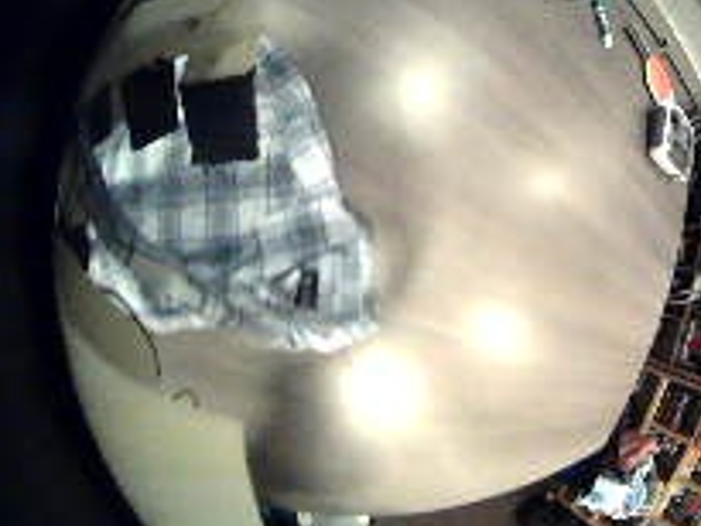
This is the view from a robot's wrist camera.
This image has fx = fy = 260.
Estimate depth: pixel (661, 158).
roughly 19.9 centimetres
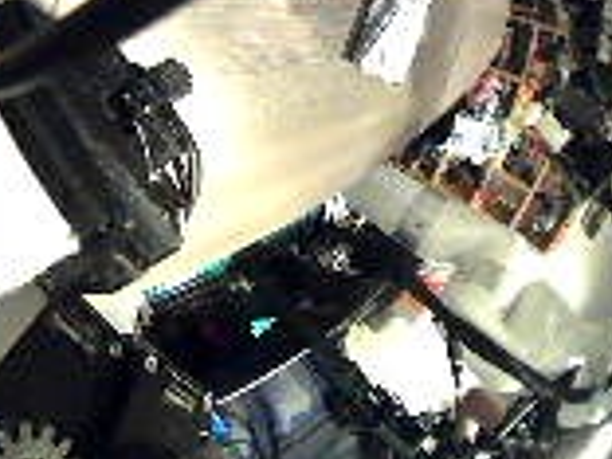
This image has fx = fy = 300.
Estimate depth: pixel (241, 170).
roughly 20.2 centimetres
